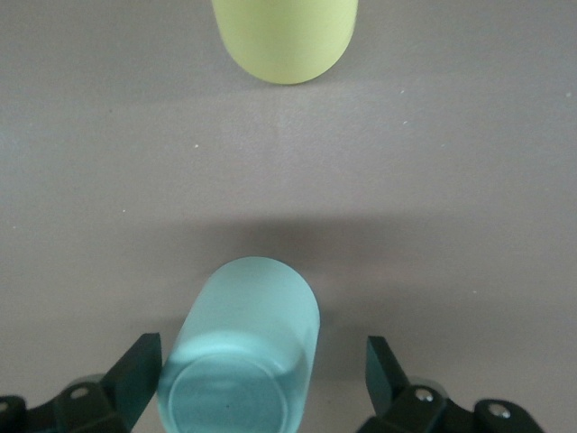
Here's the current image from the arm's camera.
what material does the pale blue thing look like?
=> plastic, by the look of it
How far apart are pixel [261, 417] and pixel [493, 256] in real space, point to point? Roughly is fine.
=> 156 millimetres
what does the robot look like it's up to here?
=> probably picking up or placing a cup
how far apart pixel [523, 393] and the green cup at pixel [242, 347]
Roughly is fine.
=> 188 millimetres
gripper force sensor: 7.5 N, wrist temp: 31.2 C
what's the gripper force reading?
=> 7.5 N
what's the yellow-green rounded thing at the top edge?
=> It looks like a cup, only partly in view.
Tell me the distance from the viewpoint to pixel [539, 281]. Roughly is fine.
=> 200 millimetres
